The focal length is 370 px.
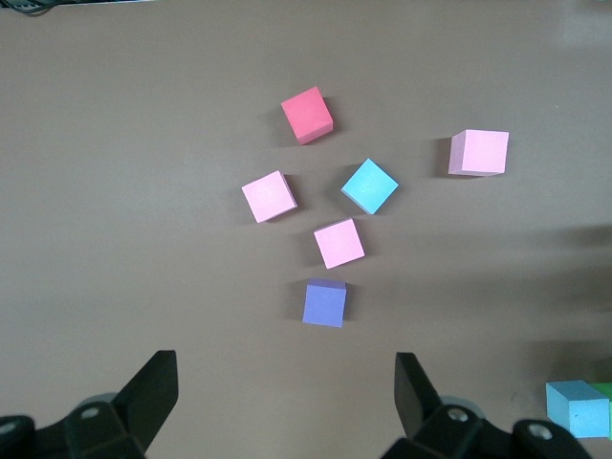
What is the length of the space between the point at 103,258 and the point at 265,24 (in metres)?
0.485

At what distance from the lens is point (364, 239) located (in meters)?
0.622

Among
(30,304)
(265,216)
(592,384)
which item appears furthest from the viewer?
(30,304)

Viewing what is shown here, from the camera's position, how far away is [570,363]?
619 mm

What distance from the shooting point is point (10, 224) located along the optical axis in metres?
0.651

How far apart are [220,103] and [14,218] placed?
0.419 metres

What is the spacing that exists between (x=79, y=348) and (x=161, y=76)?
502 mm

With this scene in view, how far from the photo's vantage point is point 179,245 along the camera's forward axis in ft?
2.096

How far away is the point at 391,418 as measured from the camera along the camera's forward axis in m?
0.642

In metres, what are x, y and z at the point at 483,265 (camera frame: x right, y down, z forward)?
(0.290, 0.053, 0.615)

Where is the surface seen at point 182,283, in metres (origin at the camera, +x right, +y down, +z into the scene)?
(-0.221, 0.087, 0.643)

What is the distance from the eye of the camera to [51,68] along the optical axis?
628 mm

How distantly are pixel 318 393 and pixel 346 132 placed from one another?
0.450 metres

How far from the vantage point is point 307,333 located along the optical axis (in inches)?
25.15

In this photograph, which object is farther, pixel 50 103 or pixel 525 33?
pixel 50 103

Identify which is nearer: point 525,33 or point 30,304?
point 525,33

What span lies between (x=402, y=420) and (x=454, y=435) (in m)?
0.044

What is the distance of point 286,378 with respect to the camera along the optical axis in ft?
2.122

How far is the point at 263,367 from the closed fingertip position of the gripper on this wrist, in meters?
0.518

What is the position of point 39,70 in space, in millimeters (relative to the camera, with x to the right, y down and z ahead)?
(-461, -280, 629)

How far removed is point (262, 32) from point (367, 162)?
282 millimetres

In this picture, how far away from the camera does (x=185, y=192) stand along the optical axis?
2.072 ft

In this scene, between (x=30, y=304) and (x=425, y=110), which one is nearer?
(x=425, y=110)

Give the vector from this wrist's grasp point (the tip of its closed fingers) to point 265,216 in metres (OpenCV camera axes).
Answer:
(-0.056, -0.088, 0.404)

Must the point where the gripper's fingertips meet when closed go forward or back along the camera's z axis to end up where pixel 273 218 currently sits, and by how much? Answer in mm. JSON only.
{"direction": "forward", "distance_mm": 463}

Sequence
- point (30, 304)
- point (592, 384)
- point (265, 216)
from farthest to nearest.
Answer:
point (30, 304)
point (592, 384)
point (265, 216)

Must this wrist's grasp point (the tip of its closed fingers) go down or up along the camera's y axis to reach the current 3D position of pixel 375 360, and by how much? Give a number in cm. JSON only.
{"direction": "down", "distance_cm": 15.7}
